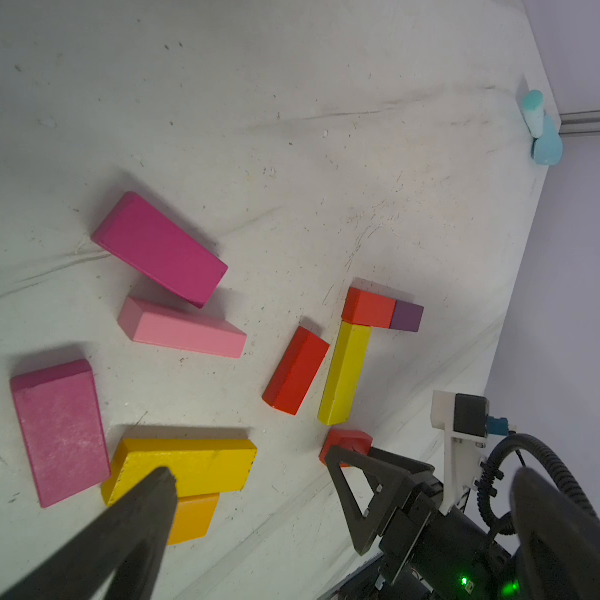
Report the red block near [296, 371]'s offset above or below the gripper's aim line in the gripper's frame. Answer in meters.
down: 0.079
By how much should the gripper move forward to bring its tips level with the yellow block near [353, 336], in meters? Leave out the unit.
0.194
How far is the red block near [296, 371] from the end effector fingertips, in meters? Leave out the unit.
0.170
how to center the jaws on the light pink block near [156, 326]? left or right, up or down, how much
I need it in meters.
left: 0.093 and up: 0.001
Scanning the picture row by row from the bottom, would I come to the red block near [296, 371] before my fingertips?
no
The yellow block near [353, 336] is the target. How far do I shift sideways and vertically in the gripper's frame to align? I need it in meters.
right: 0.006 and down: 0.080
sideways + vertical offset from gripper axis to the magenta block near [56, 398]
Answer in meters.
left: 0.133 and down: 0.021
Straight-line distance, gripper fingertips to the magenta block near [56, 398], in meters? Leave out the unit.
0.146
